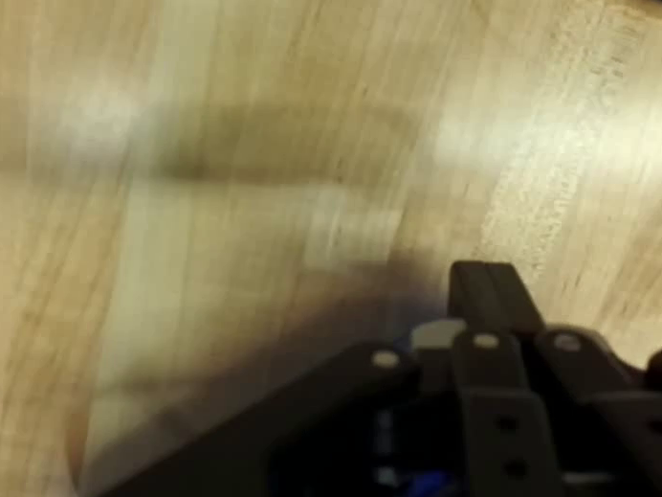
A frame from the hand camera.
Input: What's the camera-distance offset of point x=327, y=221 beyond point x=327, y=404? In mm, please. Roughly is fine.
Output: Close to 109 millimeters.
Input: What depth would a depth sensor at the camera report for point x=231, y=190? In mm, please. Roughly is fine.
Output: Looks like 208 millimeters.
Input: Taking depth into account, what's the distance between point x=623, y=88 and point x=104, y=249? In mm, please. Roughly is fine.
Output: Roughly 162 millimeters in a straight line.
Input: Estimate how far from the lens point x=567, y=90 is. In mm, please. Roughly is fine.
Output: It's 205 millimeters away.
